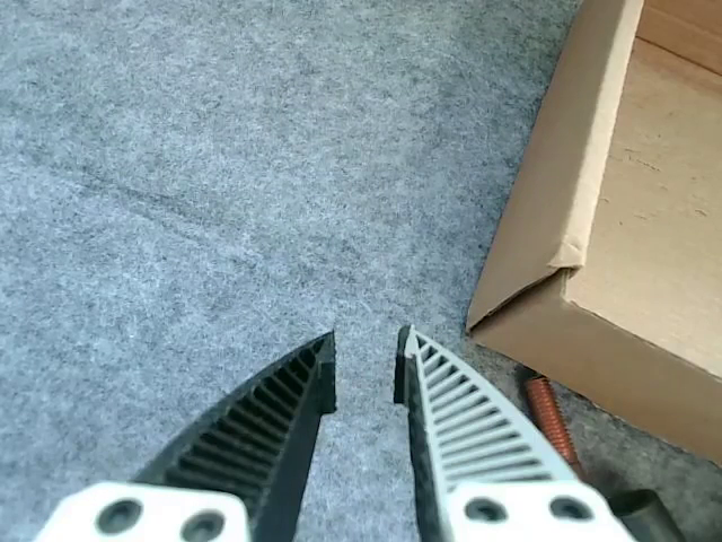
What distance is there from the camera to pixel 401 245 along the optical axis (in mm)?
178

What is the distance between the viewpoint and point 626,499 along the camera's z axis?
15.6 centimetres

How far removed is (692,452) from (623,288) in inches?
2.31

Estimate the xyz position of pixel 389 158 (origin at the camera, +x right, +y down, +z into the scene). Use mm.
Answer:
(14, -39, 189)

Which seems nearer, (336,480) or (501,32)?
(336,480)

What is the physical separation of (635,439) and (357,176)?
0.130 meters

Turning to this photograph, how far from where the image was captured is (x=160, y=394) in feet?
0.485

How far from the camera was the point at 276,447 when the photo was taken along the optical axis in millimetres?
92

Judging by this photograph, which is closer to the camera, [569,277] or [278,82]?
[569,277]

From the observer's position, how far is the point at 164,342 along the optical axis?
153 mm

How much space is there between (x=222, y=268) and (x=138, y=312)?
0.092 feet

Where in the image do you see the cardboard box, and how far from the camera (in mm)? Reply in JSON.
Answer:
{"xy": [565, 226], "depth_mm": 115}

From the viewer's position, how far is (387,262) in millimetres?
175

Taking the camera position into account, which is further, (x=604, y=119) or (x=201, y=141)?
(x=201, y=141)

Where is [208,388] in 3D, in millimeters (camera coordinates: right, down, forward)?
(-43, 37, 151)

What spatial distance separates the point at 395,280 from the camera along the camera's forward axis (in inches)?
6.81

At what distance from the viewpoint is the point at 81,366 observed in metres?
0.147

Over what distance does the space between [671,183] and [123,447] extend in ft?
0.715
